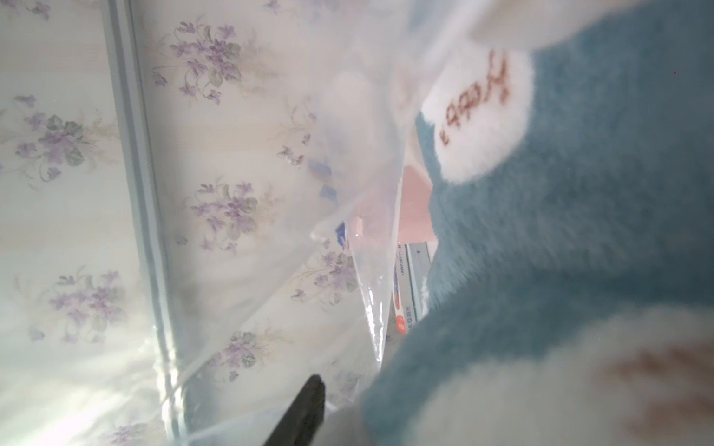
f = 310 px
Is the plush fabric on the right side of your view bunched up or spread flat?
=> Bunched
i need the depth for the blanket at (612, 207)
=> Looks like 5.2 cm.
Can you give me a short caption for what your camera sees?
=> Fuzzy blue-and-white fabric beside clear plastic, with a purple floral pattern behind.
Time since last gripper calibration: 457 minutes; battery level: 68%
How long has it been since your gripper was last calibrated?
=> It has been 457 minutes since my gripper was last calibrated.
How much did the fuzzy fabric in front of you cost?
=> Can't tell from the photo
i need the depth for the point at (75, 155)
=> It's roughly 48.6 cm from the lens.
